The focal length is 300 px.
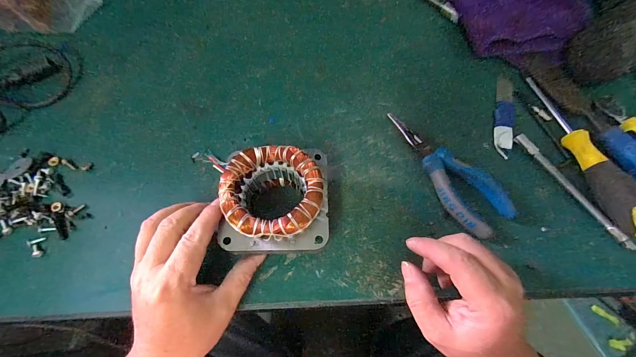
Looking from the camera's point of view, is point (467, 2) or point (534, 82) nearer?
point (534, 82)

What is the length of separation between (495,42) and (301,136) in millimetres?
277

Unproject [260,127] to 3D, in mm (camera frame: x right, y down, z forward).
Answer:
(-66, -58, 346)

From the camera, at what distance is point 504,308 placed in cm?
19.6

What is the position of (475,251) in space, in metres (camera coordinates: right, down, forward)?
(0.115, 0.053, 0.220)

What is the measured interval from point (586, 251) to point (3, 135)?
0.622 metres

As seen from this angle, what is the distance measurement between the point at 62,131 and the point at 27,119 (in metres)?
0.048

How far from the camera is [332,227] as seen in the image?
0.292 m

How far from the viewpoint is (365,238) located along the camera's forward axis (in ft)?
0.947

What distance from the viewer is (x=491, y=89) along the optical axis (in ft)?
1.190

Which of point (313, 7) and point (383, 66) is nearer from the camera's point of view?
point (383, 66)

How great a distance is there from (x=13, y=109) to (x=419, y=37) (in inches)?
19.68

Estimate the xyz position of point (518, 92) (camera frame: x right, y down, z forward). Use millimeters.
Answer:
(239, -103, 359)

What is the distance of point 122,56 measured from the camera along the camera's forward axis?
1.284 feet

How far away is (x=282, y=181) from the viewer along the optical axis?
302 millimetres

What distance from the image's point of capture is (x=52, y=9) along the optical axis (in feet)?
1.356

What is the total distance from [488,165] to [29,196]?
1.570 ft

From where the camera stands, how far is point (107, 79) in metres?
0.376

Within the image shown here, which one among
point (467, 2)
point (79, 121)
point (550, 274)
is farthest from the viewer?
point (467, 2)

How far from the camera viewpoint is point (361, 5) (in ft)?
1.419

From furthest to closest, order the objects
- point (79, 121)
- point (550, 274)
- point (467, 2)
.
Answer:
point (467, 2) > point (79, 121) > point (550, 274)

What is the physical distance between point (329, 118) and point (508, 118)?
207 millimetres

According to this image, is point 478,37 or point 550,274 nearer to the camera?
point 550,274
